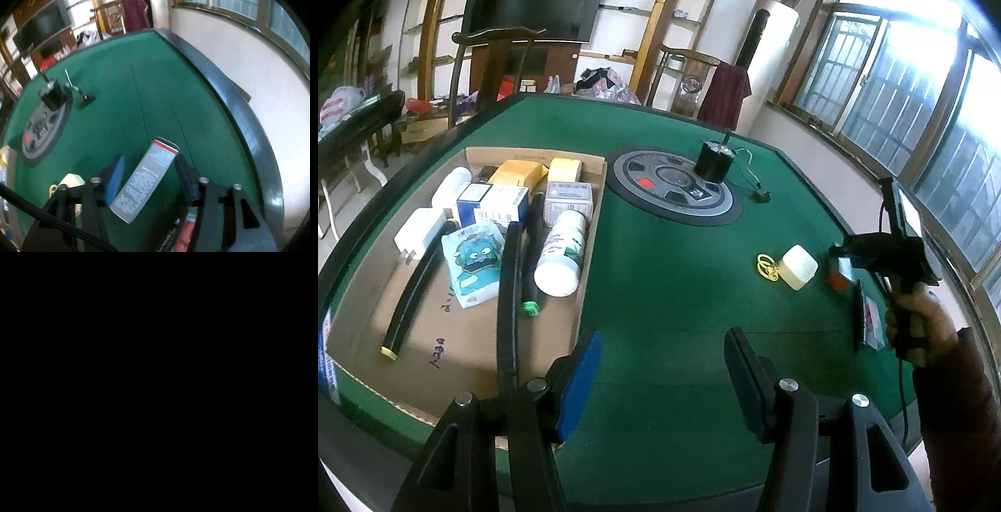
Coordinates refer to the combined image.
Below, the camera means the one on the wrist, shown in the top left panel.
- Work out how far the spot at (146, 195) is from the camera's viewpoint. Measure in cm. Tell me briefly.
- 10 centimetres, roughly.
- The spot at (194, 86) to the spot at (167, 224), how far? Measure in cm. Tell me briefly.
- They're about 22 centimetres apart.
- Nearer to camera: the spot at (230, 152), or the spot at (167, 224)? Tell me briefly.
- The spot at (167, 224) is the nearer one.
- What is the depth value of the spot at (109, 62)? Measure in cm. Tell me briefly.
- About 29 centimetres.
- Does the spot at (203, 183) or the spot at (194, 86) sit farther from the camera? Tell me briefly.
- That's the spot at (194, 86).
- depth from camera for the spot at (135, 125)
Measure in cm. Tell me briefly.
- Estimated at 17 centimetres.
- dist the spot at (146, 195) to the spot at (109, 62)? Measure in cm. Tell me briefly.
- Estimated: 33 centimetres.
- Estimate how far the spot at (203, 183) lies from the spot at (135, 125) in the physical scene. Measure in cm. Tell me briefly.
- approx 13 centimetres
